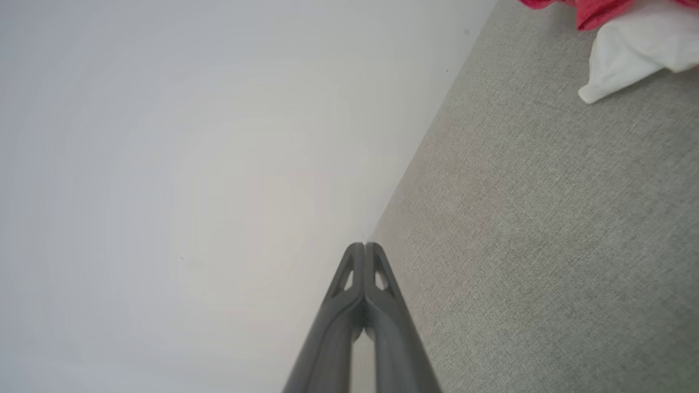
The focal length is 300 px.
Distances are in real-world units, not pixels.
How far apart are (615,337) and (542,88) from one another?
16.1 cm

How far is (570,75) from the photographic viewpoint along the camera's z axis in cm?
18.2

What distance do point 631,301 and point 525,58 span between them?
0.637 feet

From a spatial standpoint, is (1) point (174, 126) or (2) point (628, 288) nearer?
(2) point (628, 288)

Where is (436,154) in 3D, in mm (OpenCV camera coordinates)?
(96, -46, 327)

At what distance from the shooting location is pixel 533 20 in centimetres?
23.9

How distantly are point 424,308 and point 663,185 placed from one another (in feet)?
0.590

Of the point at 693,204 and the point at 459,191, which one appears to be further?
the point at 459,191

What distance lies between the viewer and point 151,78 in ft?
1.414

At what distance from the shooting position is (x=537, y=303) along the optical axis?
15.7 cm

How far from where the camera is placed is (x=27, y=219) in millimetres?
498

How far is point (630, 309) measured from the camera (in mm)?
117

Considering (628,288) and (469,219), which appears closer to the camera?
(628,288)

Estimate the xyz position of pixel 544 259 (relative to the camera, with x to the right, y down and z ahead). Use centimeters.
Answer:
(10.9, 3.5, 16.1)

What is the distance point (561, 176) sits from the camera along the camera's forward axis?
0.166 m

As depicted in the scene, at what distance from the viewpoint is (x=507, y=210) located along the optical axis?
19.6 cm

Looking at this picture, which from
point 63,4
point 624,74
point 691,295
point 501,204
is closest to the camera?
point 691,295

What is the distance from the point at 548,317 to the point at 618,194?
0.230 feet

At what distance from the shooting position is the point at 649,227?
0.119 metres

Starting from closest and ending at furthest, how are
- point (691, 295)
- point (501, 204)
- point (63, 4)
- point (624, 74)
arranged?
1. point (691, 295)
2. point (624, 74)
3. point (501, 204)
4. point (63, 4)

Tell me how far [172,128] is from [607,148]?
525mm

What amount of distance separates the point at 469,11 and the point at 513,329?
1.713ft

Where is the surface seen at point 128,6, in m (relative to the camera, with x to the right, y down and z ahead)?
(-0.286, -0.247, 0.383)
